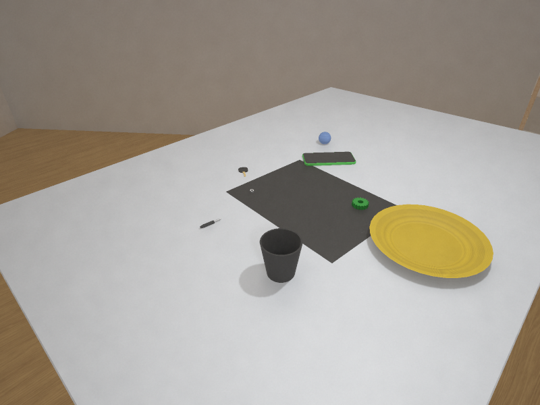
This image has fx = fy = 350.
[request] Guess how far the cup at pixel (281, 246) is from the lens. [centimeters] No need to be exact. Number only.
[reply] 67
[request] For this image, determine the depth of the gear at pixel (360, 203). [centimeters] No need to be exact. Number only.
[reply] 84
[request] Depth to the phone at pixel (328, 158), please. [centimeters] No need to be exact. Number only.
[reply] 104
[request] Which of these is closer to the viewer: the plate at pixel (431, 241) or point (275, 276)?
[reply] point (275, 276)
[request] Depth to point (412, 225), please. [centimeters] No need to be exact. Number only.
[reply] 78
